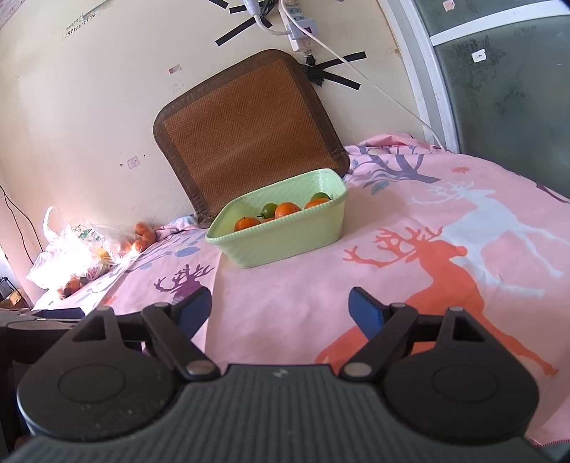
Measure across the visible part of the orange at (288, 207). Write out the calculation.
True size: about 2.7 cm
Opposite edges: (275, 212), (296, 205)
Size in the image = sqrt((296 - 275)^2 + (212 - 205)^2) = 22 px
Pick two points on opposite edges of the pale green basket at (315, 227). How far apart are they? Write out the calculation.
True size: about 14.5 cm
Opposite edges: (212, 243), (345, 199)
Size in the image = sqrt((345 - 212)^2 + (243 - 199)^2) = 140 px
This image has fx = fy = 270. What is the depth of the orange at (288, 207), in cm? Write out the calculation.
Distance from the camera = focal length * true size / size in the image = 270 * 2.7 / 22 = 33.1 cm
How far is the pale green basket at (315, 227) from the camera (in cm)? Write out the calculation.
Distance from the camera = focal length * true size / size in the image = 270 * 14.5 / 140 = 28.0 cm
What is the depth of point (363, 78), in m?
0.541
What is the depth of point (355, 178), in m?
0.482
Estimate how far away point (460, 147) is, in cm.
48.5
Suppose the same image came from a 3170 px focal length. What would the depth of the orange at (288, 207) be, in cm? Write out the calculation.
Distance from the camera = focal length * true size / size in the image = 3170 * 2.7 / 22 = 389.0 cm
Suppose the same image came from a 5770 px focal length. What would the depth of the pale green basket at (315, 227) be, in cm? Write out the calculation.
Distance from the camera = focal length * true size / size in the image = 5770 * 14.5 / 140 = 597.6 cm
